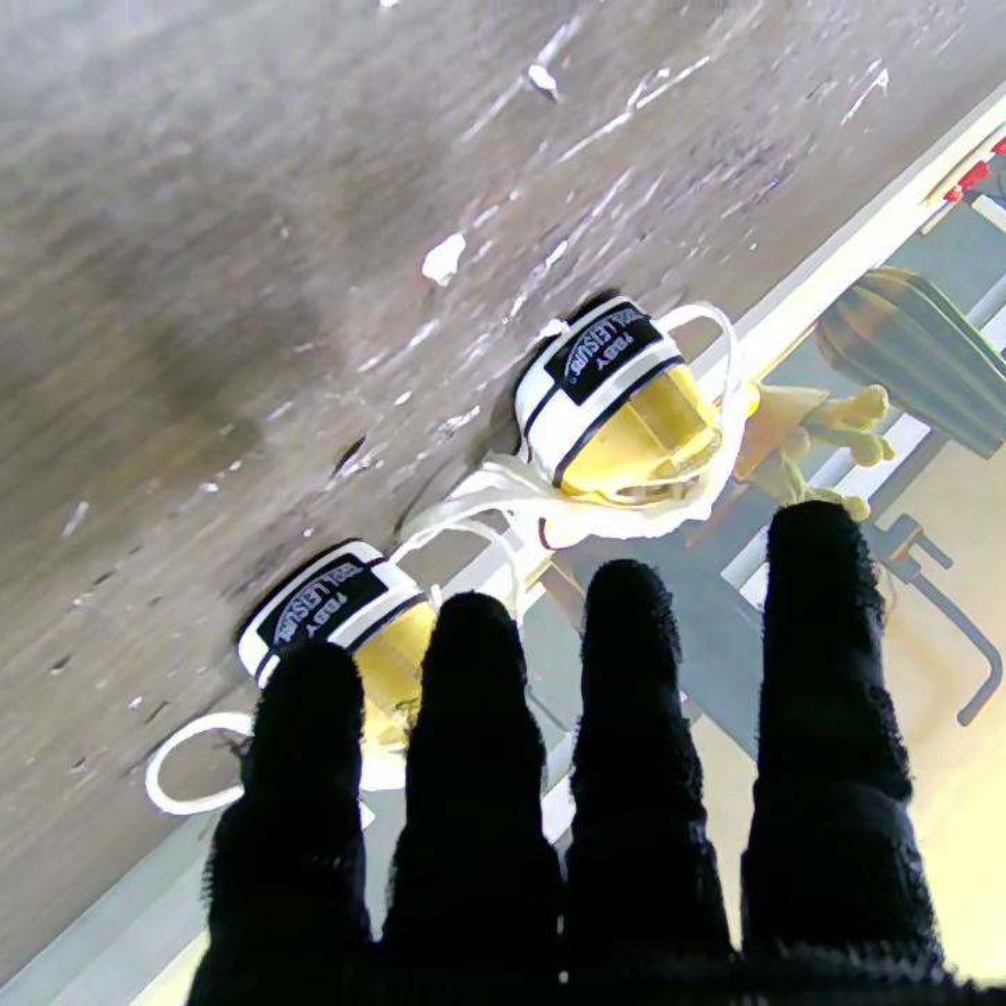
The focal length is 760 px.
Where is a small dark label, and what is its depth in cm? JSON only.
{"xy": [615, 337], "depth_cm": 25.9}
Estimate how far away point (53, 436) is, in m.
0.114
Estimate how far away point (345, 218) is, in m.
0.128
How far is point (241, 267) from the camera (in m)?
0.117
